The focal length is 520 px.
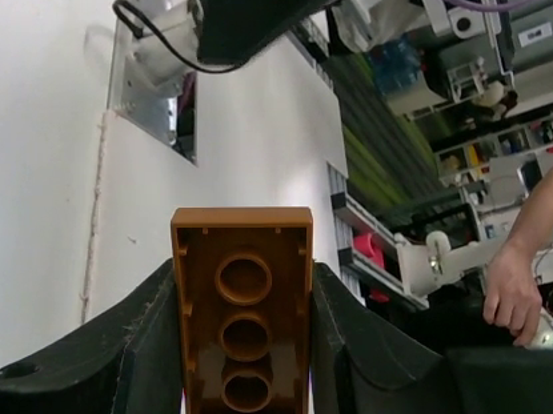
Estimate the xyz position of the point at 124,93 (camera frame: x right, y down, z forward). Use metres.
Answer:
(-0.151, -0.113, 0.518)

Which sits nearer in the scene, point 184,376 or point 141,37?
point 184,376

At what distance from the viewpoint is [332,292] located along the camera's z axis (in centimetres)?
11.6

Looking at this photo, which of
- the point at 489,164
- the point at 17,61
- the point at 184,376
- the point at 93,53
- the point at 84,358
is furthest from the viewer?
the point at 489,164

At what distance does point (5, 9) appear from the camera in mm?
419

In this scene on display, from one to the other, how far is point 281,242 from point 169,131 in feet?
1.528

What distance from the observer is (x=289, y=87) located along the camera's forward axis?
0.923 metres

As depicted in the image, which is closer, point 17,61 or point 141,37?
point 17,61

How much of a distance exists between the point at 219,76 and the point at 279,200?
0.629ft

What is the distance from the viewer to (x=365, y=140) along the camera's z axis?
4.125m

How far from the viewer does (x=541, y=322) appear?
2.529 feet

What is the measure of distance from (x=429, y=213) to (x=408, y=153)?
2997 mm

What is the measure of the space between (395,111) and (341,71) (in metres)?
1.223

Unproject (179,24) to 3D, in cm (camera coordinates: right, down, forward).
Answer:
(-9.8, -18.4, 52.4)

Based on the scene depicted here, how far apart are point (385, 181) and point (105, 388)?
14.146 ft

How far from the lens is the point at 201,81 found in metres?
0.660

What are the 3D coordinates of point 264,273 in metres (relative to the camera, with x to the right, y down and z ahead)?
(-0.003, 0.016, 0.128)

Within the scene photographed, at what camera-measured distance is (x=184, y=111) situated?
0.606 metres

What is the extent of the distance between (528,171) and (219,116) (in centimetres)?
280.4

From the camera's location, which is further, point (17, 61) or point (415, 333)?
point (415, 333)

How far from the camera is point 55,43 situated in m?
0.459

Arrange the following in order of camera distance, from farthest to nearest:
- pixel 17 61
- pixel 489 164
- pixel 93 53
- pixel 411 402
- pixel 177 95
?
pixel 489 164, pixel 177 95, pixel 93 53, pixel 17 61, pixel 411 402

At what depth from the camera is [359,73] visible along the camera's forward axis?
456.0 cm
